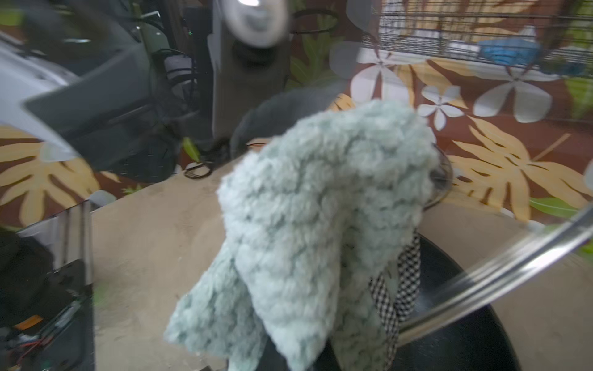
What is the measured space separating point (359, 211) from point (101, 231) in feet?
2.085

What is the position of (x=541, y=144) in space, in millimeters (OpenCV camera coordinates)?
(451, -69, 379)

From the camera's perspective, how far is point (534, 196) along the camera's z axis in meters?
0.418

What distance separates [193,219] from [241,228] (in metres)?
0.488

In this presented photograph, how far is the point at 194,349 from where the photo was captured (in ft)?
0.223

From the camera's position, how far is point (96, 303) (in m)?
0.364

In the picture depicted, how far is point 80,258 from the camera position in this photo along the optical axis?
0.432 meters

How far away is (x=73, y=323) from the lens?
0.336m

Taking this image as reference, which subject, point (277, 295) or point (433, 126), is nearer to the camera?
point (277, 295)

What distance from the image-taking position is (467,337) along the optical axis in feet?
0.841

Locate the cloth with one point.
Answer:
(320, 224)

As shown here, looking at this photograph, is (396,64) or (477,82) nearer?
(477,82)

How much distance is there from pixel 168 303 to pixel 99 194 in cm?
41.7

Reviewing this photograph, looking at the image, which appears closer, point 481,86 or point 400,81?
point 481,86

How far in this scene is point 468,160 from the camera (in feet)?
1.582

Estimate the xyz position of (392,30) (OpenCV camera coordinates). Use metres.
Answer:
(0.229, -0.340, 0.491)

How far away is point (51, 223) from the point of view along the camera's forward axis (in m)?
0.504

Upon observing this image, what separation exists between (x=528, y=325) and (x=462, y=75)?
41.9 centimetres
